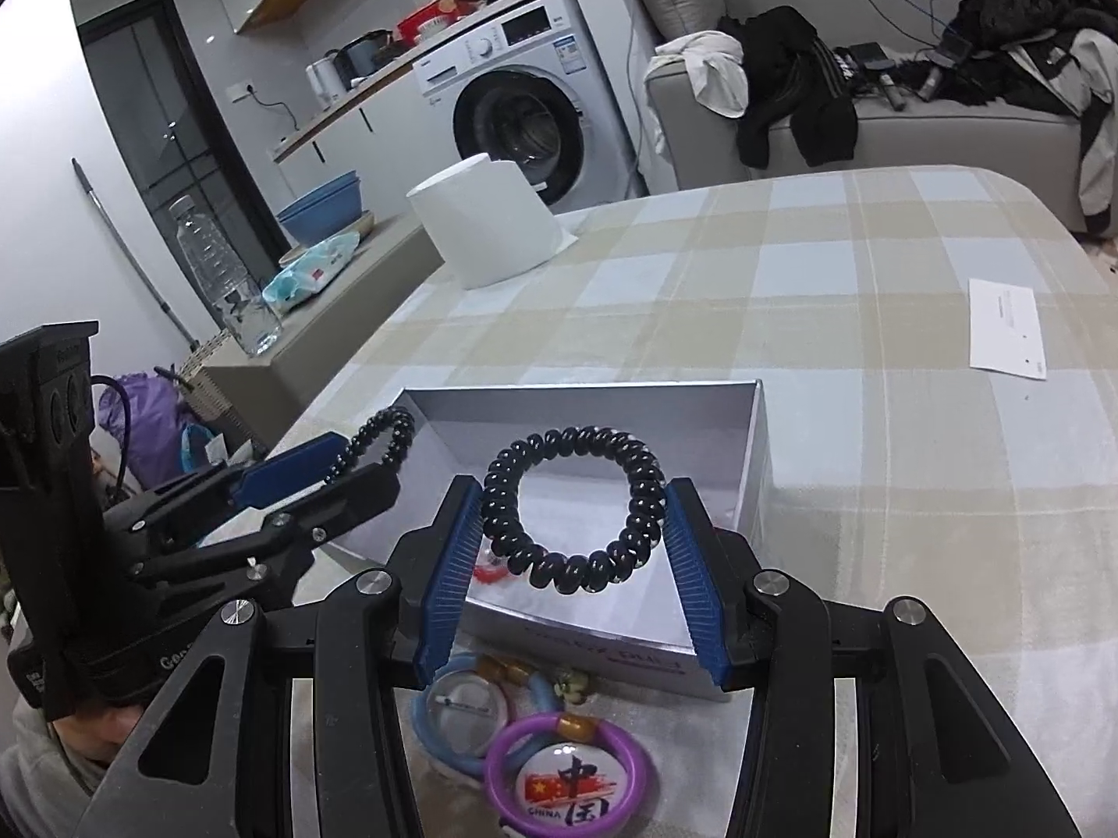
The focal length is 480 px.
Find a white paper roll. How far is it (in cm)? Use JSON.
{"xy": [480, 212], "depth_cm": 44.7}
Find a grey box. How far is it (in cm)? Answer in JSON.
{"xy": [706, 434], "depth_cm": 18.3}
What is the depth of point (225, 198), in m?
1.733
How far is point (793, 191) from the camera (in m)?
0.408
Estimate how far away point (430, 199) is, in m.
0.437
